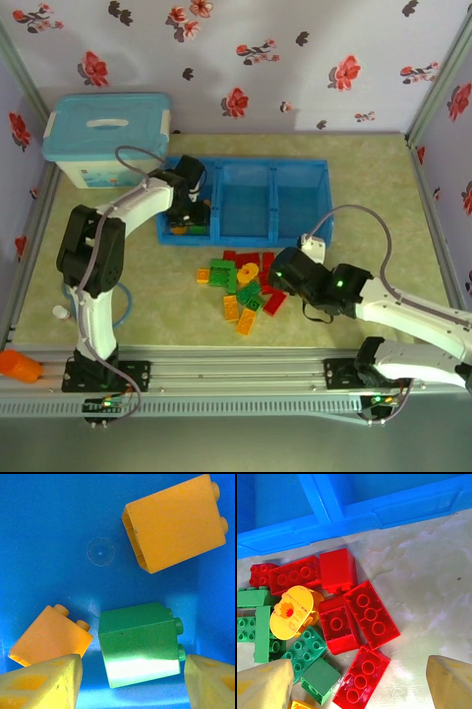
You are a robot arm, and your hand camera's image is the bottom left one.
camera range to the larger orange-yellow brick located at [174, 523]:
8.2 cm
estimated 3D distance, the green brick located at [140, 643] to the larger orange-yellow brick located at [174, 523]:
5.8 cm
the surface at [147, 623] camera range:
9.5 cm
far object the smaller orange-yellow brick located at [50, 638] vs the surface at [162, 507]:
the smaller orange-yellow brick located at [50, 638]
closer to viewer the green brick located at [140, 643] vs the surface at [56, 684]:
the surface at [56, 684]
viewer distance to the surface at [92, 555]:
11.4 cm
